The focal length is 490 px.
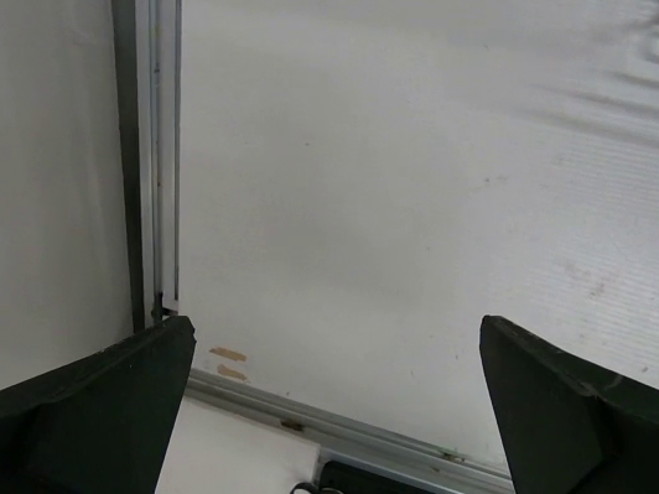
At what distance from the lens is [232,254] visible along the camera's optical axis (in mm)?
352

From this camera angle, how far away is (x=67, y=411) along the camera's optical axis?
8.5 centimetres

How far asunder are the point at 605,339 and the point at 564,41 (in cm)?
17.8

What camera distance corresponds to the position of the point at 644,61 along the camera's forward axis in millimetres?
235

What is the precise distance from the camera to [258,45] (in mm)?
291

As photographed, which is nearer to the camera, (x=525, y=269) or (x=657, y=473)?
(x=657, y=473)

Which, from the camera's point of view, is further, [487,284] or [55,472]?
[487,284]

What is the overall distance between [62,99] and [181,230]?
11.6cm

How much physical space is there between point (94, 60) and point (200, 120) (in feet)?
0.31

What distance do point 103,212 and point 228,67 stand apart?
0.18m

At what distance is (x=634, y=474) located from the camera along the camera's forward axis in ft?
0.22

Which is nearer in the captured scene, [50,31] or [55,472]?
[55,472]

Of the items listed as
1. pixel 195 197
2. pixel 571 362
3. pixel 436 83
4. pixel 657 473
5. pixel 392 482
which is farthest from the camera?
pixel 392 482

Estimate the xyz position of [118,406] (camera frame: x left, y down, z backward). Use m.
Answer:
(0.045, 0.034, -0.103)

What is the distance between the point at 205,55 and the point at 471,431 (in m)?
0.31

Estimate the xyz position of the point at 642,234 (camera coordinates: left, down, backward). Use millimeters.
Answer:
(-176, -7, -264)

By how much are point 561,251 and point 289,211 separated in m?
0.17

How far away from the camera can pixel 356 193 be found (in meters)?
0.31

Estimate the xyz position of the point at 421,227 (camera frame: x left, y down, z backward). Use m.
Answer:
(-0.058, -0.012, -0.302)

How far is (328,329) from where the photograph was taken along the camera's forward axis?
1.153 feet

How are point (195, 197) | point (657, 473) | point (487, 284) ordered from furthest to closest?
point (195, 197) → point (487, 284) → point (657, 473)

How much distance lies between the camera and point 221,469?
437 millimetres

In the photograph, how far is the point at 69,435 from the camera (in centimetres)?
8.5
